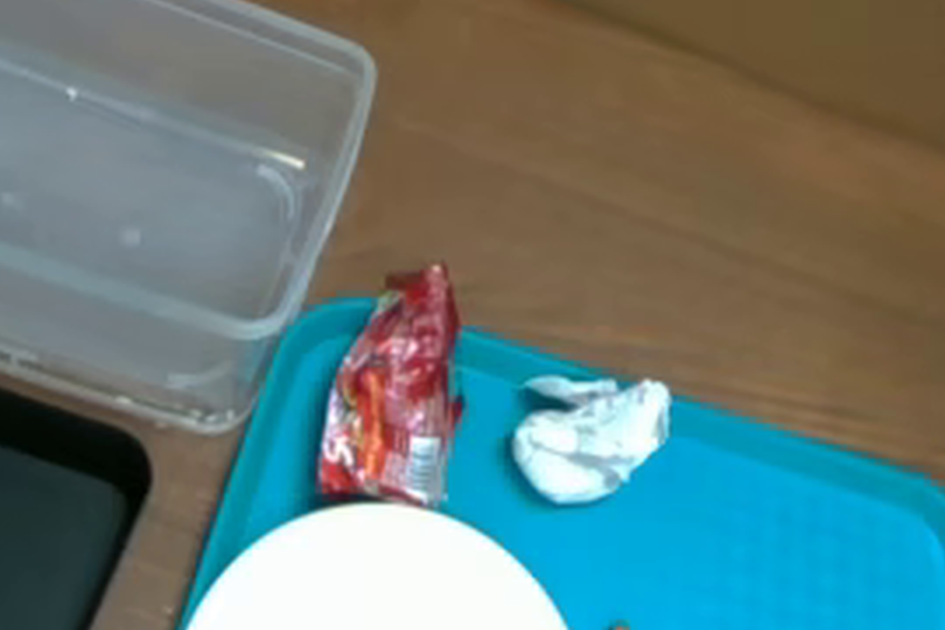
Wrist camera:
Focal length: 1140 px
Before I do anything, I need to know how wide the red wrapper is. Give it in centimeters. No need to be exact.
6
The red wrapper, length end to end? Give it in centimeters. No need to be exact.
11
